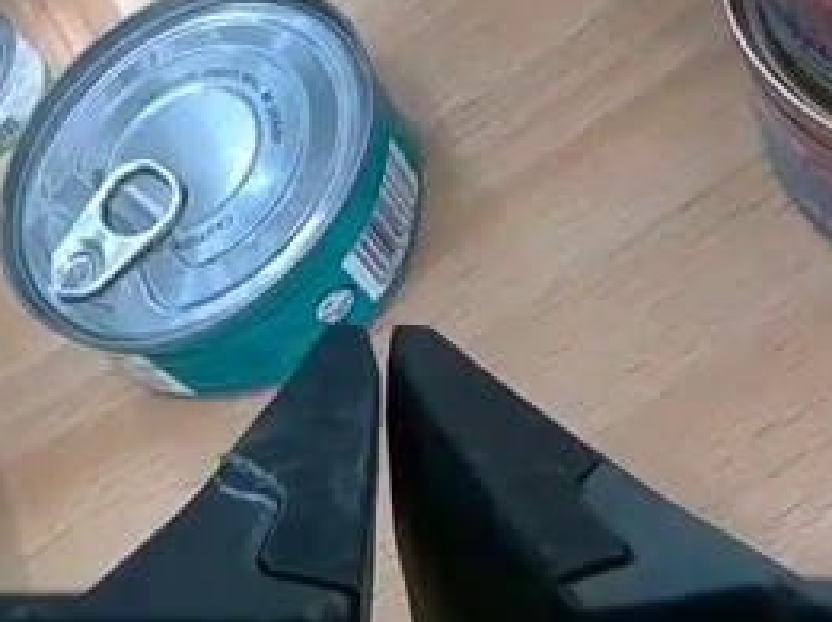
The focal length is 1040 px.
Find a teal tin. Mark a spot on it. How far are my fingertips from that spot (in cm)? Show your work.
Where the fingertips would meet: at (396, 381), depth ≈ 10.9 cm
Teal tin: at (205, 212), depth ≈ 20.1 cm
Forward = object depth - fingertip depth = 20.1 - 10.9 = 9.2 cm
Right of the fingertips ≈ -2.8 cm
Down from the fingertips ≈ -1.7 cm
Total distance = √(forward² + right² + down²) = √(9.2² + (-2.8)² + (-1.7)²) = 9.8 cm
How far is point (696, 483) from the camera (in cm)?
17.0
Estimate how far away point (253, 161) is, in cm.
20.2
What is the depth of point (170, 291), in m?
0.196
